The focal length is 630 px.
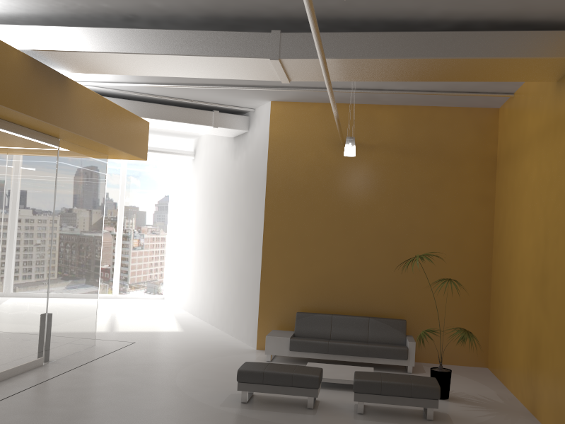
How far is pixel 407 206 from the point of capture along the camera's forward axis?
36.2 feet

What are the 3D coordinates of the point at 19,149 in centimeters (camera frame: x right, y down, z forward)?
(-342, -81, 821)

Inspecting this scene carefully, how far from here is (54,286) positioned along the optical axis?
9.30m

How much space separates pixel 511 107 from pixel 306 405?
571cm

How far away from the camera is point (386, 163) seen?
36.5 ft

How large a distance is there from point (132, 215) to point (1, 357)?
10.6m

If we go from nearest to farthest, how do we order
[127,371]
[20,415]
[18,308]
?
[20,415] → [18,308] → [127,371]

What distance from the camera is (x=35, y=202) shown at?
8654 millimetres

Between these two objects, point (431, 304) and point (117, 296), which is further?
point (117, 296)

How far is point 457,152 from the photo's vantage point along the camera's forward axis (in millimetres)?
10959

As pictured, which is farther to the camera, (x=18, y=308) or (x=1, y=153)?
(x=18, y=308)

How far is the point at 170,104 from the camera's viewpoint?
40.3 ft

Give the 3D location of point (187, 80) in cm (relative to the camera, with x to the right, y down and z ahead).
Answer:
(-156, -215, 1027)

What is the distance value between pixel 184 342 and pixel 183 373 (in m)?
2.52

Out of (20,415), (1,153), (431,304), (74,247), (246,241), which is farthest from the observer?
(246,241)

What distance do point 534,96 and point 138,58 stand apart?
207 inches

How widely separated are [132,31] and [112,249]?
11844mm

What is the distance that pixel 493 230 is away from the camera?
35.5 feet

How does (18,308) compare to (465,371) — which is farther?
(465,371)

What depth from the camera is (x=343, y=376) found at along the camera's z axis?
344 inches

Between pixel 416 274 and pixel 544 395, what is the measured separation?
3.83m

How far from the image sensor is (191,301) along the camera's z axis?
51.7 feet

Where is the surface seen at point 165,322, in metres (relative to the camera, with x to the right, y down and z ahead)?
(-2.62, 2.46, 14.01)
